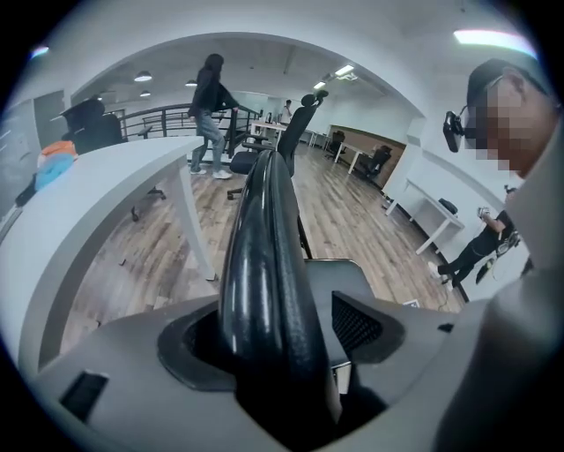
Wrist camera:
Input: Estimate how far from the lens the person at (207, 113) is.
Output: 1147 millimeters.
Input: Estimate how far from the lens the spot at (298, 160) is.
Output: 3357 millimeters.
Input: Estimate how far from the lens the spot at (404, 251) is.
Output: 1510 millimeters.
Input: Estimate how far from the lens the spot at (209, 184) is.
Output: 1565 millimeters.
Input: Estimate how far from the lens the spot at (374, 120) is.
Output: 3097 millimeters.
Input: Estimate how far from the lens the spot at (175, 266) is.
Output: 747 millimeters.
